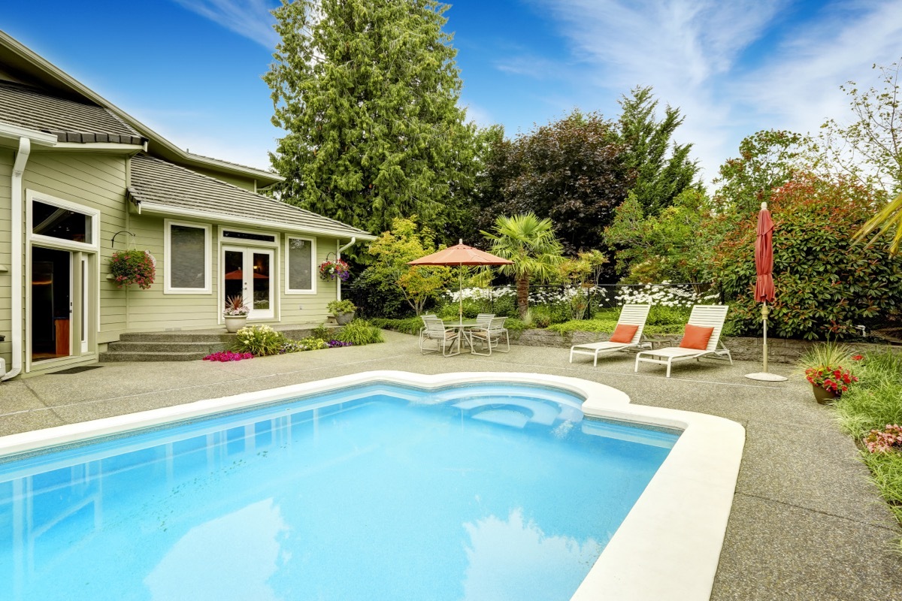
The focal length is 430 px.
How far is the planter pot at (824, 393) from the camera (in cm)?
534.4
